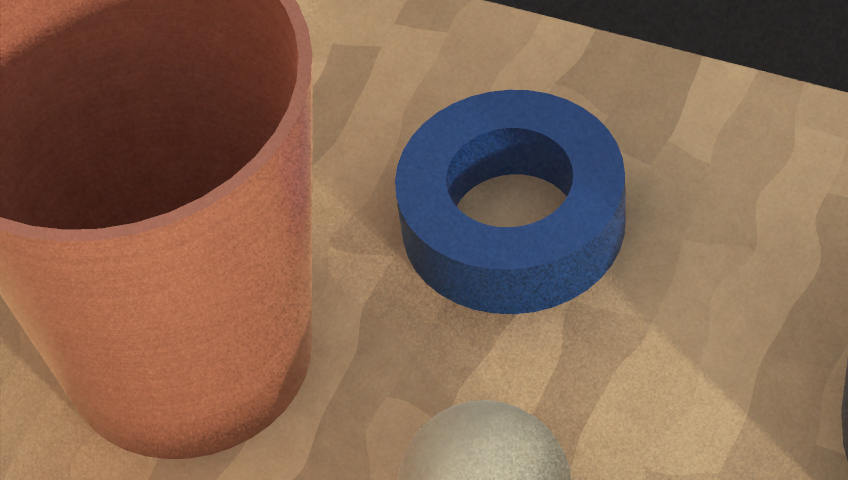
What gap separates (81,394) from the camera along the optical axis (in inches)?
20.47

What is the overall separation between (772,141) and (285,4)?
160mm

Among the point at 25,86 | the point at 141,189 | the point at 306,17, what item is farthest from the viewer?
the point at 306,17

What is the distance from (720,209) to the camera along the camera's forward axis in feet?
1.870

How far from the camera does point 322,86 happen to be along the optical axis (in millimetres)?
607

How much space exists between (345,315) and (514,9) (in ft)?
0.365

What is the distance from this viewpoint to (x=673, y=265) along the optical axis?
56.0 cm

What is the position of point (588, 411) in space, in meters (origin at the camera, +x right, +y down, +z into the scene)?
(0.040, 0.041, 0.536)

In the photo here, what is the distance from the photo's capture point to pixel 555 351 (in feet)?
1.797

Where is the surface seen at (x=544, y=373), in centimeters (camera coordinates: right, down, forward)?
(3.0, 3.3, 54.4)

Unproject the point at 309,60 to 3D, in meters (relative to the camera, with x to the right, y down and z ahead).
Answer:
(-0.024, -0.038, 0.471)

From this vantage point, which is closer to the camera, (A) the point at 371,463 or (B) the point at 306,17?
(A) the point at 371,463

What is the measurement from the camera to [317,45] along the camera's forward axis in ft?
2.021

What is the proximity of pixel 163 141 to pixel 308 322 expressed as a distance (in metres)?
0.057

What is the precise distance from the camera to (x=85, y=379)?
0.508 meters

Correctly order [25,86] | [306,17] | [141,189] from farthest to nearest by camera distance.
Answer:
[306,17], [141,189], [25,86]

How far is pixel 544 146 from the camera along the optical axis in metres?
0.569

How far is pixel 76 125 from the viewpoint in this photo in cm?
53.1

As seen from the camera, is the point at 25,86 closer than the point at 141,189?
Yes

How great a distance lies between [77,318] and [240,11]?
80 millimetres

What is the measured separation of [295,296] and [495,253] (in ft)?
0.191

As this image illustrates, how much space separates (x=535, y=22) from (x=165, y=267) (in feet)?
0.617
